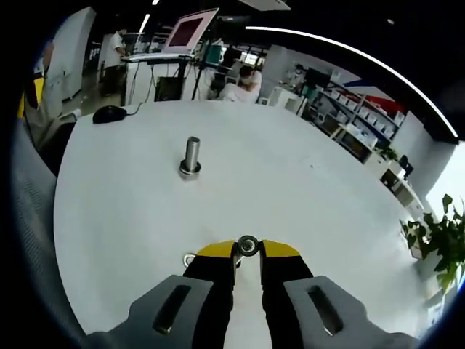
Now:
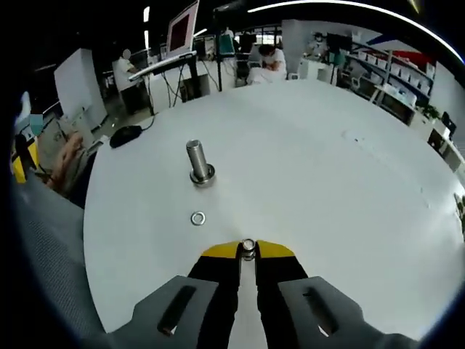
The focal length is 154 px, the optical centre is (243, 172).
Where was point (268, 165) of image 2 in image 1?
[241, 172]
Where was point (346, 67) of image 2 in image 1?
[316, 102]
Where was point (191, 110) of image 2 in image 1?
[174, 109]
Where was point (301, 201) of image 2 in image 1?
[266, 202]
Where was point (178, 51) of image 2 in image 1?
[177, 50]
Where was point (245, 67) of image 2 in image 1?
[221, 80]
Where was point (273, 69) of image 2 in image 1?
[247, 89]
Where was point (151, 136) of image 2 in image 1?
[136, 122]
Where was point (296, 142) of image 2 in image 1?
[264, 159]
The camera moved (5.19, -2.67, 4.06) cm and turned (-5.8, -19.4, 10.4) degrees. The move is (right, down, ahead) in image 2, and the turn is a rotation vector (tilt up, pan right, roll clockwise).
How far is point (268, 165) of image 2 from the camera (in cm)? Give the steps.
In image 1: (241, 172)
Lens distortion: small
Corrected for the turn = (241, 172) rotated by (5.8, 19.4, -10.4) degrees = (293, 151)
Disparity in x = 293 - 268 = 25 px
Pixels from centre = 293 - 243 = 50 px
Depth = (focal length * move right - pixels from centre * move ahead) / disparity = (154 * 5.19 - 50 * 4.06) / 25 = (799.26 - 203) / 25 = 596.26 / 25 = 23.9 cm
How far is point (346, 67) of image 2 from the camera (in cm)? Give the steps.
In image 1: (316, 102)
Lens distortion: too large to triangulate
Depth by eye ≈ 307.5 cm
